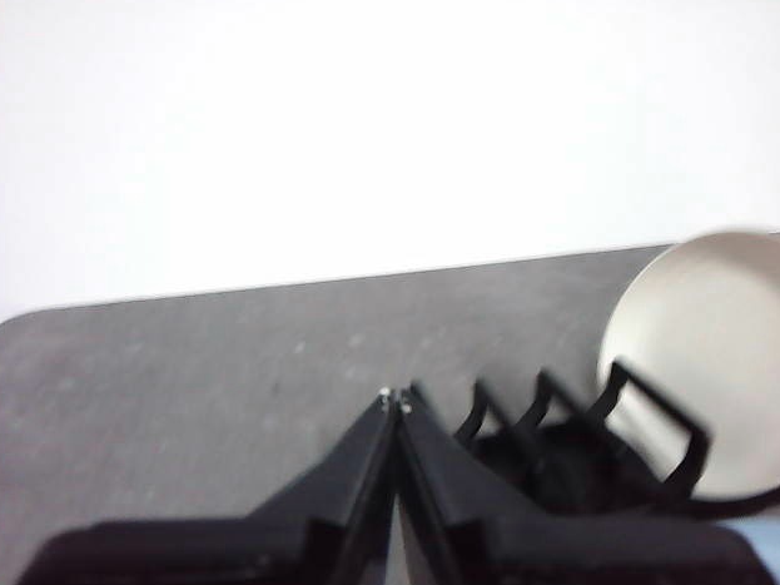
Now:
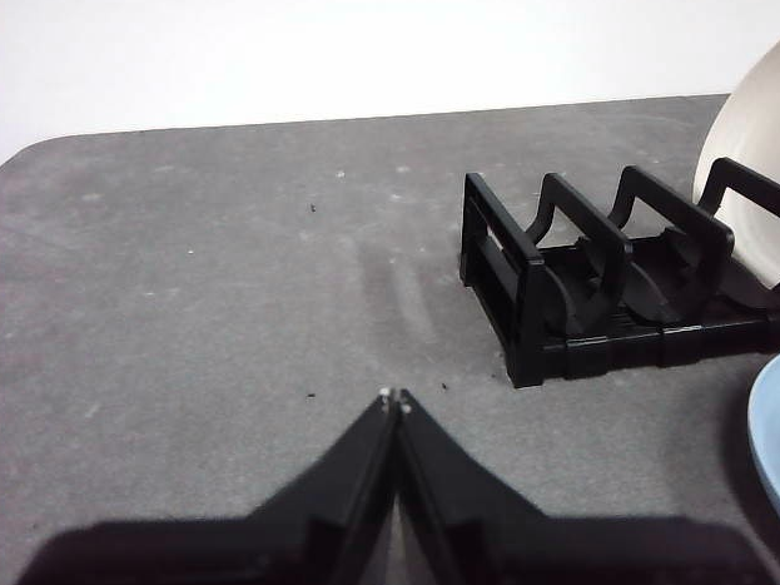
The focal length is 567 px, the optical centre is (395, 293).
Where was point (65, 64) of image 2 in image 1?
[42, 247]
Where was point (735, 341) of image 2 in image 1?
hidden
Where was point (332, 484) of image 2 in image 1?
on the gripper
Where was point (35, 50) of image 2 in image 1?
[13, 236]
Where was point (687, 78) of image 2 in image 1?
[599, 236]
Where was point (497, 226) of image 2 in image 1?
hidden
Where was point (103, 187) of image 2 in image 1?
[77, 372]
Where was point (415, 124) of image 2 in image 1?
[365, 288]
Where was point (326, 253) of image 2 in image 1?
[288, 442]
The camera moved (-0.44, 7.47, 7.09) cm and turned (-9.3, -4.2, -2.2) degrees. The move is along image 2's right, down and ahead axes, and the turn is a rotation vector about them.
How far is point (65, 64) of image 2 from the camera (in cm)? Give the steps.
Same point in image 1: (42, 247)
Lens distortion: small
Corrected for the turn = (42, 247) rotated by (9.3, 4.2, 2.2) degrees = (92, 143)
Disparity in y = 143 - 64 = 79 px
Pixels from centre = 143 - 293 = -150 px
Depth = (focal length × move down - pixels from centre × move ahead) / disparity = (567 × 7.47 - (-150) × 7.09) / 79 = (4235.49 - (-1063.5)) / 79 = 5298.99 / 79 = 67.1 cm
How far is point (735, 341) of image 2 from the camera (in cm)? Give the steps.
Same point in image 1: hidden, so can't triangulate
Depth ≈ 32.0 cm
